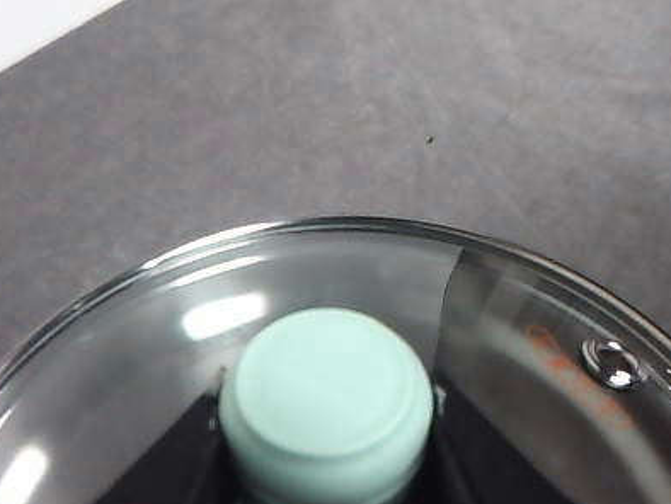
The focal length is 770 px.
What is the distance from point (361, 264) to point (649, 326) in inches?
2.52

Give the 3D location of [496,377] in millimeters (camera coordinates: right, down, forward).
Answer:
(34, 26, 164)

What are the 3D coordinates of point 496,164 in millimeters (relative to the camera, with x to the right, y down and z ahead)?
(93, -51, 446)

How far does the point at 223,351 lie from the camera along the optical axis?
0.17m

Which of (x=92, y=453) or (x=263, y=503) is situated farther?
(x=92, y=453)

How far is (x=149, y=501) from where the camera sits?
86 millimetres

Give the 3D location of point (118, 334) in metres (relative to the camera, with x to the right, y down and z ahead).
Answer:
(-0.048, 0.018, 0.172)

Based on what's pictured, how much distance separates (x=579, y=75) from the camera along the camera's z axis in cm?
50.5

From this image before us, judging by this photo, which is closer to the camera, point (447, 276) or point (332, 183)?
point (447, 276)

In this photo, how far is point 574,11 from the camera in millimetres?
563

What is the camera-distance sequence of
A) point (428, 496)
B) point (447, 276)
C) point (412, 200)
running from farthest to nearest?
1. point (412, 200)
2. point (447, 276)
3. point (428, 496)

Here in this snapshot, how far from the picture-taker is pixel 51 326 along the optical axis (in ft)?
0.55

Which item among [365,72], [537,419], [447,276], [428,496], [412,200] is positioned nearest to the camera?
[428,496]

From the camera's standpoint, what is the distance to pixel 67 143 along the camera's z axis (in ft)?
1.53

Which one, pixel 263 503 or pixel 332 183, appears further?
pixel 332 183

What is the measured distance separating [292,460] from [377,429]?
12 millimetres

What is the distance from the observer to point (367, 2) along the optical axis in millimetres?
581

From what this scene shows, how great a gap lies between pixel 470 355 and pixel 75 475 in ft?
0.28

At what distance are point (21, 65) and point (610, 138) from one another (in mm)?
391

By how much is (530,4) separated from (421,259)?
450 millimetres

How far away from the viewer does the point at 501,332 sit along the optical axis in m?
0.17

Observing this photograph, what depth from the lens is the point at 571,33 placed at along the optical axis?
21.35 inches
